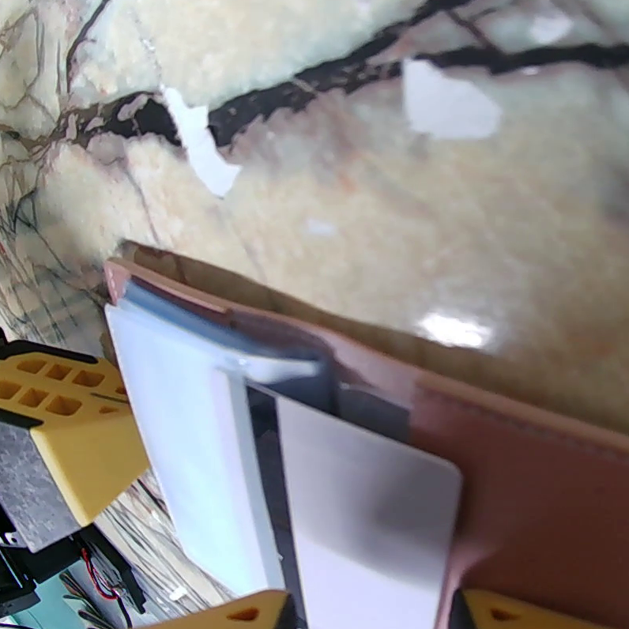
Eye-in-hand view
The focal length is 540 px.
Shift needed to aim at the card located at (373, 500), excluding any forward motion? Roughly 0.1 in to the left and 0.5 in up.
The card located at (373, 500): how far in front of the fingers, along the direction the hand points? 0.3 in more.
